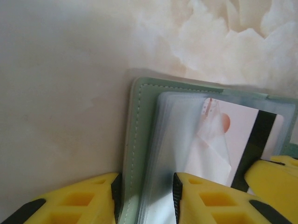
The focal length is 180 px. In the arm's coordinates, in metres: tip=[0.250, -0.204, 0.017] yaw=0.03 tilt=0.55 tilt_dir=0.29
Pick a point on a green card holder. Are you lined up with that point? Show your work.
Green card holder: pixel (140, 139)
Spot straight below the gripper: (147, 180)
Gap right in the picture ≈ -0.003 m
Gap up in the picture ≈ 0.023 m
Picture right, in the arm's axes = (cos(yaw), sin(yaw)) = (cos(0.03), sin(0.03)) = (1.000, 0.030)
Picture up, in the arm's axes = (-sin(yaw), cos(yaw)) = (-0.030, 1.000)
Move = gap right · picture right + gap up · picture up = -0.003 · (1.000, 0.030) + 0.023 · (-0.030, 1.000) = (-0.004, 0.023) m
Goal = tip + move = (0.250, -0.204) + (-0.004, 0.023) = (0.246, -0.181) m
Distance to move = √((-0.004)² + 0.023²) = 0.023 m
Lined up (within 0.02 m)? 0.023 ≥ 0.02, so no
